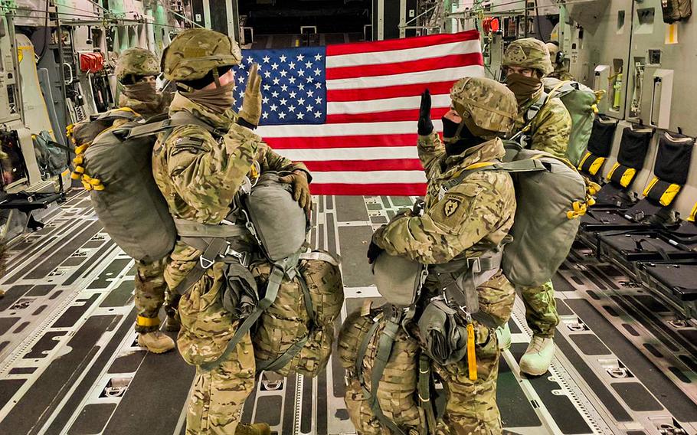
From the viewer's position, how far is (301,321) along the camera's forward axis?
9.17 ft

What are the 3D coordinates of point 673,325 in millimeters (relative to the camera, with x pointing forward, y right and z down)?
(4426, 2493, 831)

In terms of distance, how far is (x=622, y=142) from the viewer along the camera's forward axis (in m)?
6.43

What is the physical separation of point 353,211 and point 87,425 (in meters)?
4.50

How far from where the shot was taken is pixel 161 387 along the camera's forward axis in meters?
3.80

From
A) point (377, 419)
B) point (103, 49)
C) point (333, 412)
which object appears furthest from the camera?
point (103, 49)

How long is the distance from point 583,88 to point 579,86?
4 centimetres

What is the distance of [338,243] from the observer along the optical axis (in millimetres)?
6328

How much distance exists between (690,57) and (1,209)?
23.6ft

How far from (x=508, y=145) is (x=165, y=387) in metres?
2.66

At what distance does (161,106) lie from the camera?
3.98 metres

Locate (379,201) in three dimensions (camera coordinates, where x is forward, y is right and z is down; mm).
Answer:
(7809, 420, -212)

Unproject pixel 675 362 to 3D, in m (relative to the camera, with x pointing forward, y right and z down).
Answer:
(3.95, 2.24, 0.99)

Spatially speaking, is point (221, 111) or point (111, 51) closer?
point (221, 111)

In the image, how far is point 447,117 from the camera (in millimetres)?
2545

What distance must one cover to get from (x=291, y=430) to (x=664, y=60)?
5061 millimetres

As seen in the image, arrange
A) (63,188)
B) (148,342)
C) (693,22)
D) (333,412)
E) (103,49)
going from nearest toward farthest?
(333,412)
(148,342)
(693,22)
(63,188)
(103,49)

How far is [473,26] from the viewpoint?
1235 cm

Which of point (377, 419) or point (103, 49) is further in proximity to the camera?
point (103, 49)

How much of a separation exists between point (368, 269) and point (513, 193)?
328 centimetres

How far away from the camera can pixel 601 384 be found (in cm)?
373

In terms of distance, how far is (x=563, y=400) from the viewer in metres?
3.59

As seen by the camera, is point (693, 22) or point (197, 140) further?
point (693, 22)
